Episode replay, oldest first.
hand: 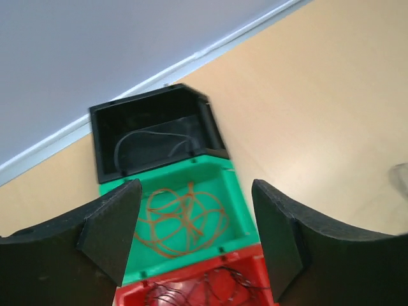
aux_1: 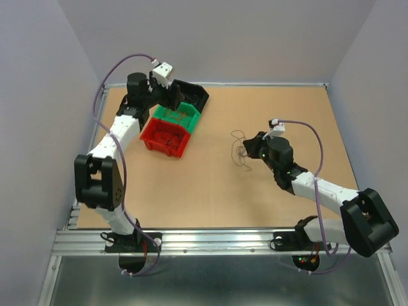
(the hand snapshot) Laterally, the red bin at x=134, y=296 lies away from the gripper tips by 7.1 cm to the left.
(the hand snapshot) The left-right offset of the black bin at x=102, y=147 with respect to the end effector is 13.4 cm to the left.
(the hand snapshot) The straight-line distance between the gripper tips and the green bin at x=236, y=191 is 19.9 cm.
